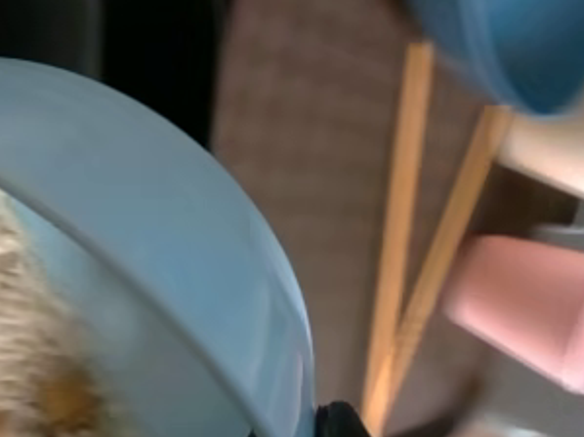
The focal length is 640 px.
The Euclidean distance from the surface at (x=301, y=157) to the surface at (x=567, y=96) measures 13.8cm.
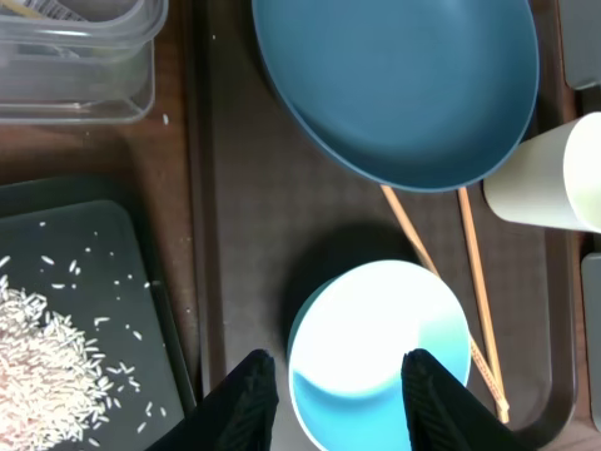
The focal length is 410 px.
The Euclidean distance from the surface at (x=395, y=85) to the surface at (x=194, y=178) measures 15.5cm.
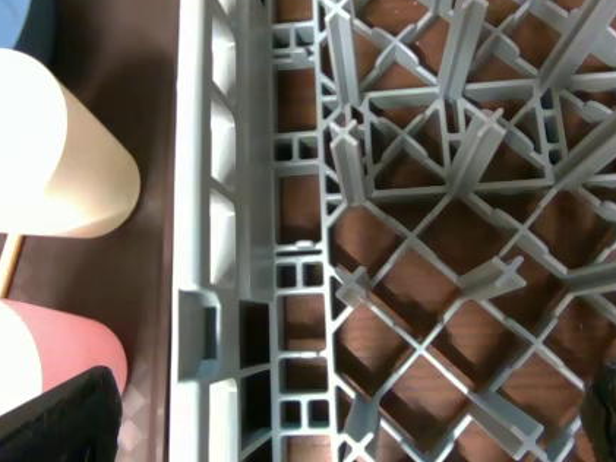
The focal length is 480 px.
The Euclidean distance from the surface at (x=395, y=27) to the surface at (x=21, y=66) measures 18.8cm.
